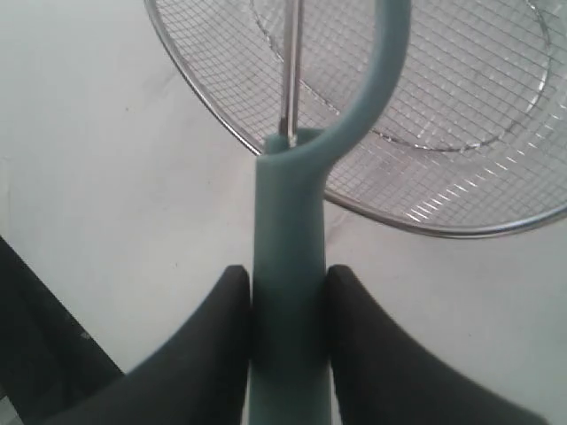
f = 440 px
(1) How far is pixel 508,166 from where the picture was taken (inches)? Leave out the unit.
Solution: 10
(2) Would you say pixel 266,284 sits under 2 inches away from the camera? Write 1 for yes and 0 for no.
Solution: 0
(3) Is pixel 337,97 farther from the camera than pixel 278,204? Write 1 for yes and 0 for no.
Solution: 1
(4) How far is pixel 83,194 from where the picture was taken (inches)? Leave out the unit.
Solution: 16
